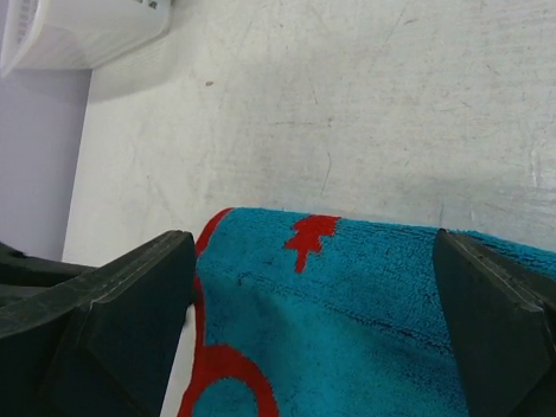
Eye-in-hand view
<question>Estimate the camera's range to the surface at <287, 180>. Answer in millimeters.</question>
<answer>The depth is 247 mm.</answer>
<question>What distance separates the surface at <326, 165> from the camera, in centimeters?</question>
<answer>Estimated at 22.1 cm.</answer>
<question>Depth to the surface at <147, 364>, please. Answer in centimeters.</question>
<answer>Estimated at 11.7 cm.</answer>
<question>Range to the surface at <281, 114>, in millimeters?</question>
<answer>I'd say 258 mm.</answer>
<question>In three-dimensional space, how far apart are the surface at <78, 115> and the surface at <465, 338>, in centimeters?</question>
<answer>The distance is about 69.1 cm.</answer>
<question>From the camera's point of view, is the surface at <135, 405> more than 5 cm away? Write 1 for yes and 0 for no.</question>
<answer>1</answer>
